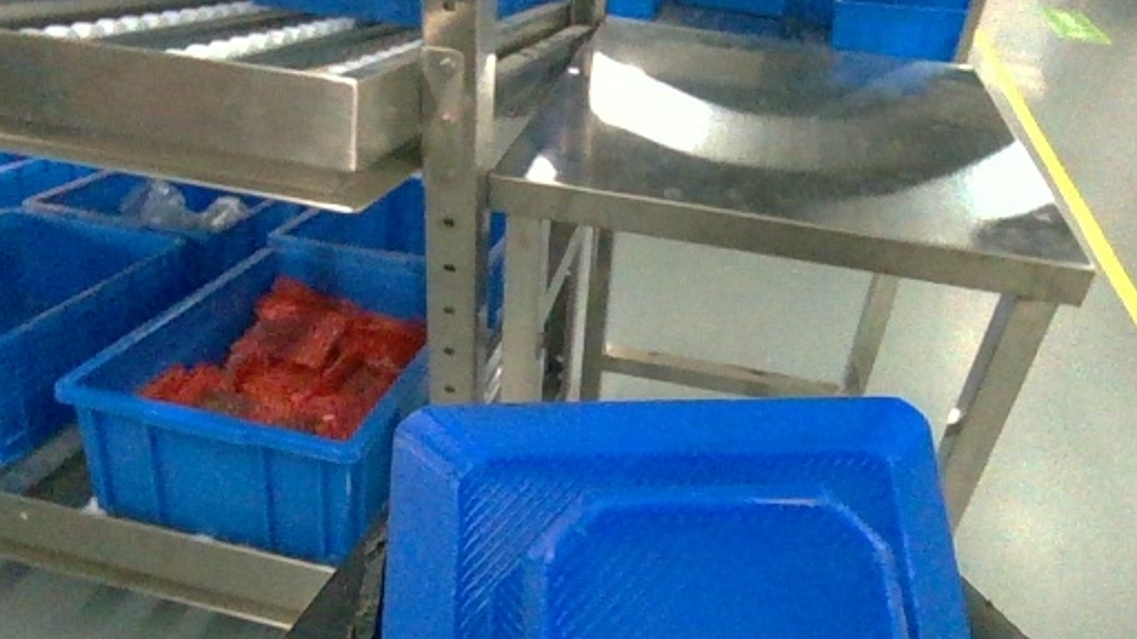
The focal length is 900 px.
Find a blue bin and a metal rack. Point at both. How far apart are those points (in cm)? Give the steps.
Blue bin: at (673, 620), depth ≈ 6.6 cm
Metal rack: at (323, 120), depth ≈ 66.9 cm
Gap in the image plane ≈ 26.4 cm
Depth gap = 66.9 - 6.6 = 60.3 cm
Straight-line distance = √(gap in the image plane² + depth gap²) = √(26.4² + 60.3²) = 65.8 cm
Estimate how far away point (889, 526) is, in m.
0.068
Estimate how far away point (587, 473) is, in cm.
6.9
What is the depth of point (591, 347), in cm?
164.0
